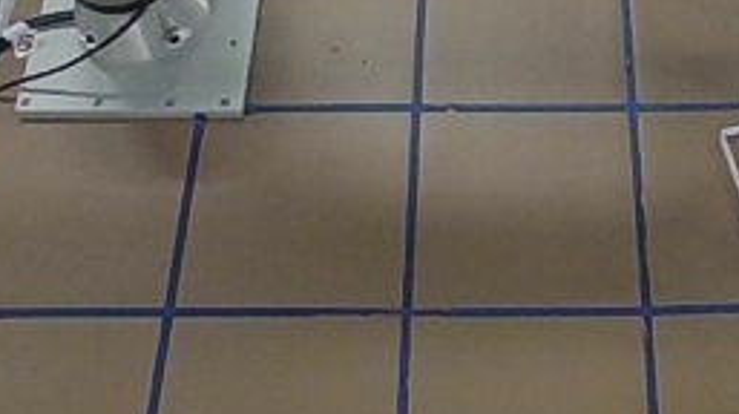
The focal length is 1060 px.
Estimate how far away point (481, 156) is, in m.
1.153
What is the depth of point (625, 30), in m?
1.232
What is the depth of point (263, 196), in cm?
113.2
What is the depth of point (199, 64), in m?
1.196
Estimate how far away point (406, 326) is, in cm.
105.4
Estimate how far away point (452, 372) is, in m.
1.034
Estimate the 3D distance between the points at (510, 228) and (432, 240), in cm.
8.2
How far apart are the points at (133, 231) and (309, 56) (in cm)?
27.5
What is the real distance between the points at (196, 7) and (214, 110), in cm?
12.0
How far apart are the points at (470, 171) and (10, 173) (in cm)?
49.6
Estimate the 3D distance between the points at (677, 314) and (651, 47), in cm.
32.7
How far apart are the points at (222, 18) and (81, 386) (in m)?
0.437
